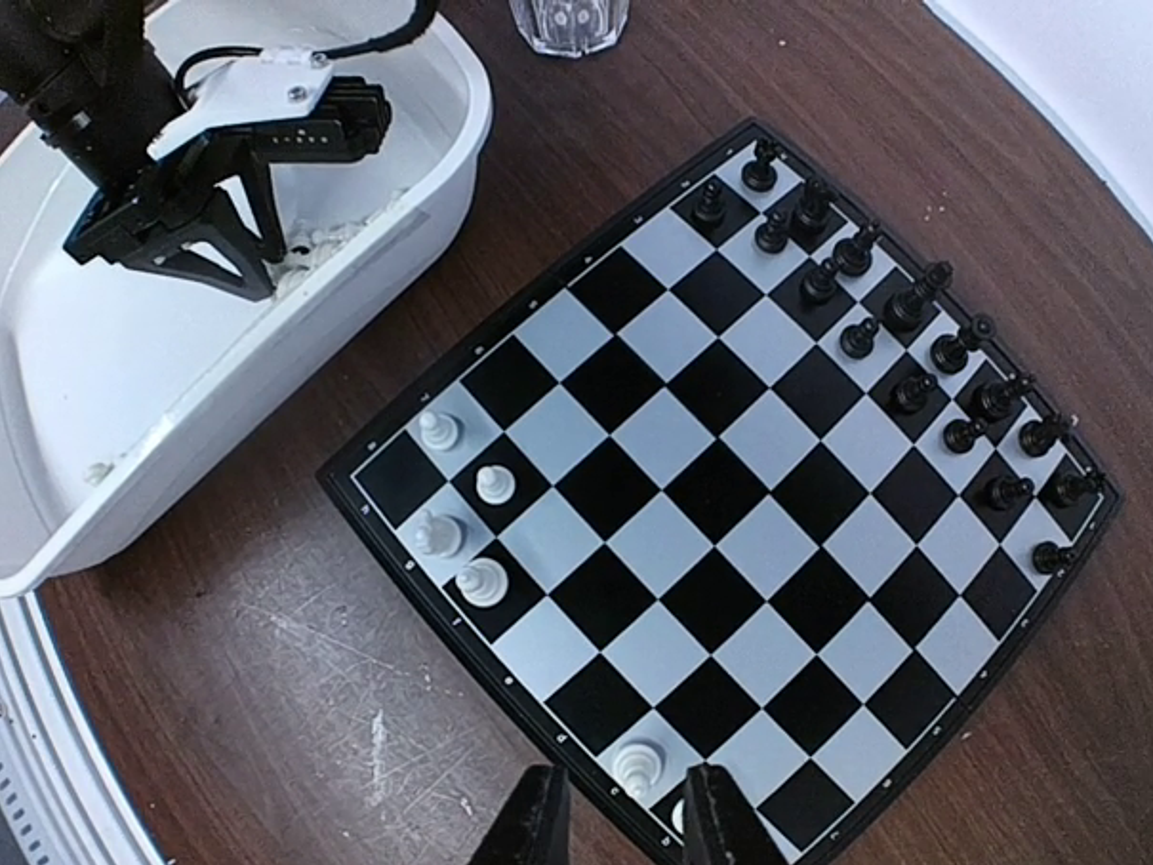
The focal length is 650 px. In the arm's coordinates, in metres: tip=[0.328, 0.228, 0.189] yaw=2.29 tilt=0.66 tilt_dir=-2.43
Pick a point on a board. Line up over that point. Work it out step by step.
Board: at (721, 477)
Going straight down, the gripper lands at: (624, 687)
Offset right in the image ~ 0.041 m
Offset up in the image ~ 0.085 m
Image right, in the arm's axes = (cos(yaw), sin(yaw)) = (cos(2.29), sin(2.29)) = (-0.659, 0.752)
Image up, in the arm's axes = (-sin(yaw), cos(yaw)) = (-0.752, -0.659)
Move = offset right * image right + offset up * image up = 0.041 * (-0.659, 0.752) + 0.085 * (-0.752, -0.659) = (-0.091, -0.025) m
New position = tip + move = (0.328, 0.228) + (-0.091, -0.025) = (0.237, 0.203) m
Distance to move = sqrt((-0.091)**2 + (-0.025)**2) = 0.094 m
Lined up to begin with (within 0.02 m)? 0.094 >= 0.02, so no
